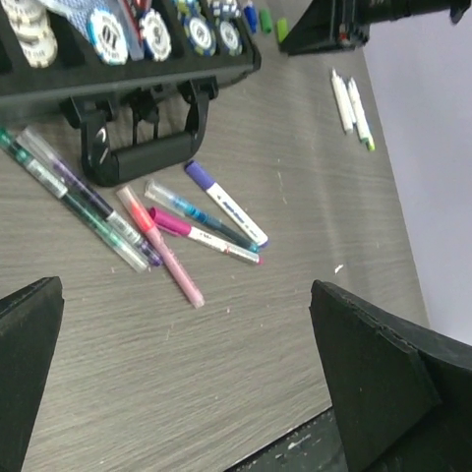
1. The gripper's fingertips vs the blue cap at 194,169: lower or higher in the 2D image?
Lower
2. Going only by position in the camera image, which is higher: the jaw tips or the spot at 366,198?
The spot at 366,198
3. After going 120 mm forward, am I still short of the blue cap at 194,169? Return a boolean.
True
